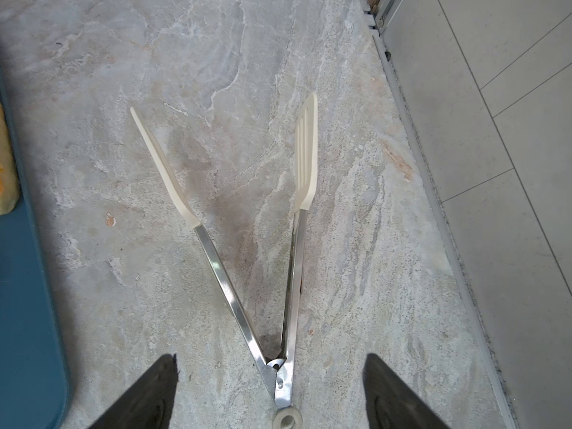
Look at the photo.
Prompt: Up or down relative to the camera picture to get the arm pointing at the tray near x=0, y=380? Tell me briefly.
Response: Head down to aim at the tray near x=0, y=380.

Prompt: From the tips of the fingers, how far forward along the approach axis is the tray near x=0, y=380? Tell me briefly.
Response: About 4.5 cm.

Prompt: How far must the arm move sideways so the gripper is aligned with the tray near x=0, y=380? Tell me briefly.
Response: Just about 18.0 cm left.

